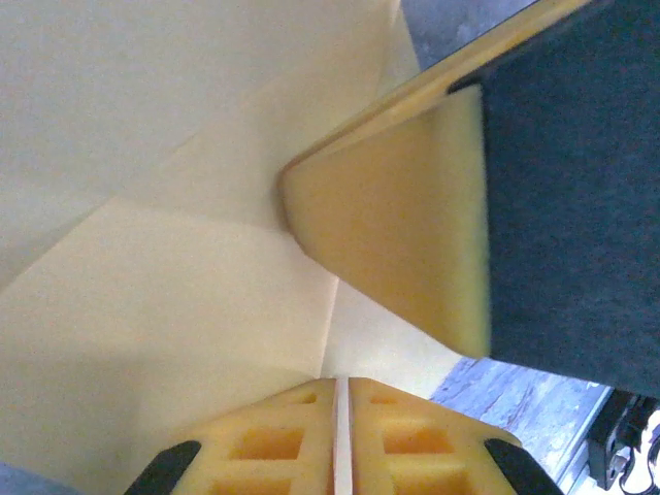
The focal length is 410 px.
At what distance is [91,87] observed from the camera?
54mm

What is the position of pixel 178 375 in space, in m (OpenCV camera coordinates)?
(-0.028, 0.023, 0.072)

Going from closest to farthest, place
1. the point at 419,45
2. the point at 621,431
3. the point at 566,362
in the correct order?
the point at 566,362, the point at 419,45, the point at 621,431

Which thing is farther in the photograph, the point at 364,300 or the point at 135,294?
the point at 364,300

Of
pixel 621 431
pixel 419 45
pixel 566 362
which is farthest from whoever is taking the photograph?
pixel 621 431

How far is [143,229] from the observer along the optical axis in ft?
0.205

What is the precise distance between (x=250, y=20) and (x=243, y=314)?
0.167 ft

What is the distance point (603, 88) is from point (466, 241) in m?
0.020

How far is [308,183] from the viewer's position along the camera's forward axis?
65mm

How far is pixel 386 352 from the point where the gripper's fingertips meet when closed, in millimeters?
19

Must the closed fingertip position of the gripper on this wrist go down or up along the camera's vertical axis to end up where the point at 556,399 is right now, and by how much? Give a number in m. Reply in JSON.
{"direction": "down", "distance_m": 0.038}

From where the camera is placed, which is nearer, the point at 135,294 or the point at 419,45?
the point at 135,294

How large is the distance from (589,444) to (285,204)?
275 mm

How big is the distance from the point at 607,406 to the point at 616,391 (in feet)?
0.042

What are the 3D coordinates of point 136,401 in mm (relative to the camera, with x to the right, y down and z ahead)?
(-34, 26, 68)

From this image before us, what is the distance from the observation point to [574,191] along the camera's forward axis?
0.140 feet

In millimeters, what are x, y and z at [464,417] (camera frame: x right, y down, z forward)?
(23, 30, 70)

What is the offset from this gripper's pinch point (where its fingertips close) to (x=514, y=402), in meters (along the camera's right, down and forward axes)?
(0.072, 0.028, 0.072)

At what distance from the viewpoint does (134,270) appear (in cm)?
6.3

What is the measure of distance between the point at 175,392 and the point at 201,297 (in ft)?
0.059

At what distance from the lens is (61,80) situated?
52 mm

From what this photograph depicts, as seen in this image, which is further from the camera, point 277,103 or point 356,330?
point 356,330

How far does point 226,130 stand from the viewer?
6.7 centimetres

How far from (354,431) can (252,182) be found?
0.046 meters

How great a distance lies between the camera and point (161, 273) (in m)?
0.066

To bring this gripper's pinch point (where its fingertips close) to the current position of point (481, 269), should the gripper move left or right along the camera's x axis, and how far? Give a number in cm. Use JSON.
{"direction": "right", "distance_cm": 1.6}

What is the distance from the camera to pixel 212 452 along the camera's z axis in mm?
60
